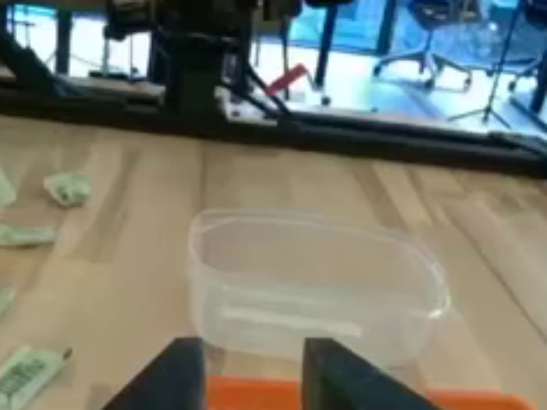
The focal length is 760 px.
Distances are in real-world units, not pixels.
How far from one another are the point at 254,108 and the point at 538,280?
0.338 meters

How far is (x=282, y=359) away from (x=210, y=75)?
1.291 ft

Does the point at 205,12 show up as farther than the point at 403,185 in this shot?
No

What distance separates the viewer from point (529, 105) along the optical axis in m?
4.249

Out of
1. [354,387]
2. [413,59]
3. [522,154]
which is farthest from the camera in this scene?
[413,59]

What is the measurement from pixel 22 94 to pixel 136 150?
138 millimetres

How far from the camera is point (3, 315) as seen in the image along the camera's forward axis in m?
0.402

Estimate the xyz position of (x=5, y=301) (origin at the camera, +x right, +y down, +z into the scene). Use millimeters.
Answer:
(-151, 54, 413)

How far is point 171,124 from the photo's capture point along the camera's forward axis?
29.11 inches

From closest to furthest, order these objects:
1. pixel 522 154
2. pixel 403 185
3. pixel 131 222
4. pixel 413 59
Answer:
pixel 131 222
pixel 403 185
pixel 522 154
pixel 413 59

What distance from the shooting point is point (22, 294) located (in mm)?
423

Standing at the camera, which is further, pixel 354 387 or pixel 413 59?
pixel 413 59

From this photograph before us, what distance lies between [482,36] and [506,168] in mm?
3662

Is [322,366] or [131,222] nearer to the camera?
[322,366]

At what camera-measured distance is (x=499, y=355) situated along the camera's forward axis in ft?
1.486

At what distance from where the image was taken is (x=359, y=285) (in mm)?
501

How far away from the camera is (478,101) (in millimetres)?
4155

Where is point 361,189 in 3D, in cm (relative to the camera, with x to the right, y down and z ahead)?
(7.5, -1.2, 67.9)

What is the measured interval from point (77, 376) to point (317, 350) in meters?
0.285

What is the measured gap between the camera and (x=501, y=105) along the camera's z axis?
414.9 centimetres

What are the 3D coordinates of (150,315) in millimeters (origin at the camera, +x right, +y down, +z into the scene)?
(-71, 63, 428)

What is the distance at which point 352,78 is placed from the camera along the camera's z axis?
13.639ft

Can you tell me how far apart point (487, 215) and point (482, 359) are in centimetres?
24.8
